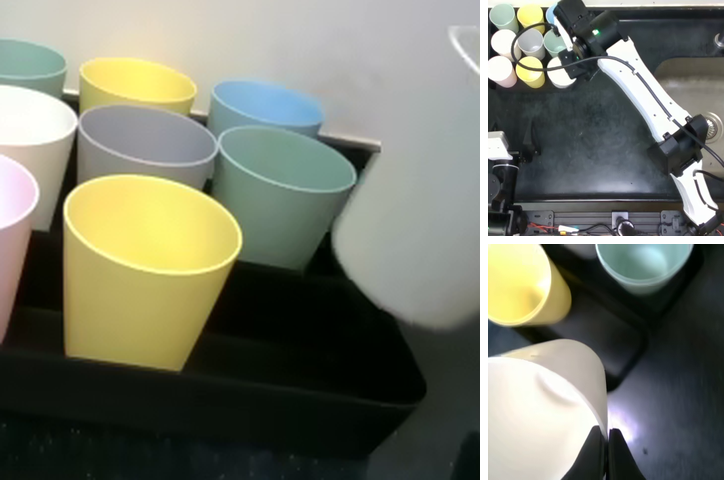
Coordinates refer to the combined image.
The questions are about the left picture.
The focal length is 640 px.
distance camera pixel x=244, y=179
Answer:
Around 35.5 centimeters.
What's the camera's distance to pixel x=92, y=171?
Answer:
Around 34.5 centimeters.
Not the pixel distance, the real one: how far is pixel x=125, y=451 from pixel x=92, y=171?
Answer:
Around 15.0 centimeters.
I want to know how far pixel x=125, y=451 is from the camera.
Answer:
Around 27.9 centimeters.
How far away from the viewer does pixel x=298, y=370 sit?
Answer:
Around 35.8 centimeters.
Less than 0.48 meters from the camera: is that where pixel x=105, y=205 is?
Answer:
Yep.
